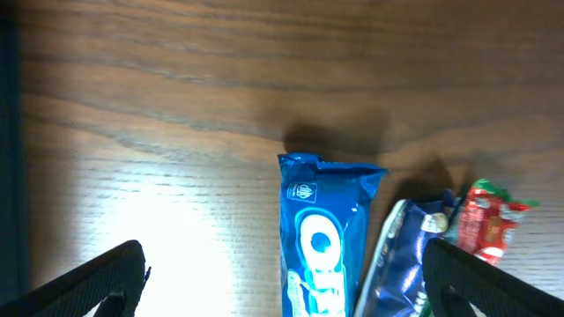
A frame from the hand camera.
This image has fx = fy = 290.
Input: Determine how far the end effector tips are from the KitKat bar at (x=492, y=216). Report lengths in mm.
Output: 136 millimeters away.
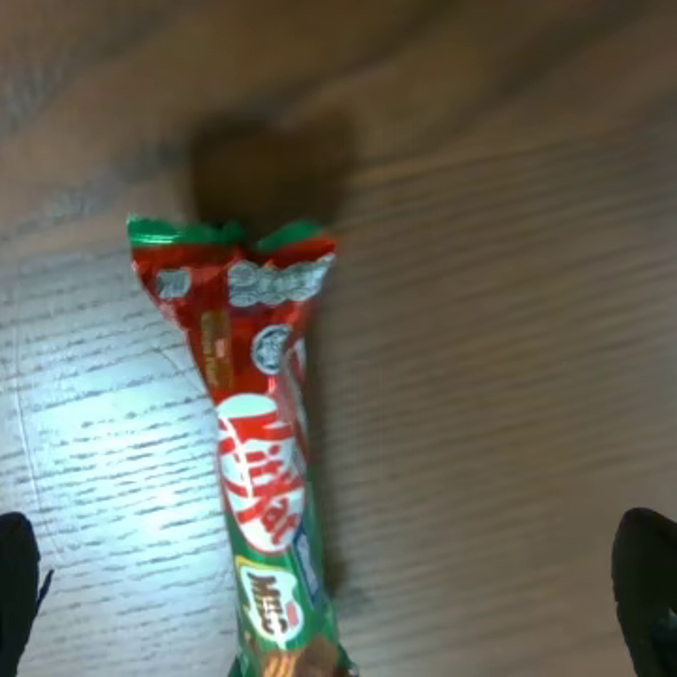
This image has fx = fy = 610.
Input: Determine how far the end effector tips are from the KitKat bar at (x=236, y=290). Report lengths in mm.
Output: 49 millimeters away.
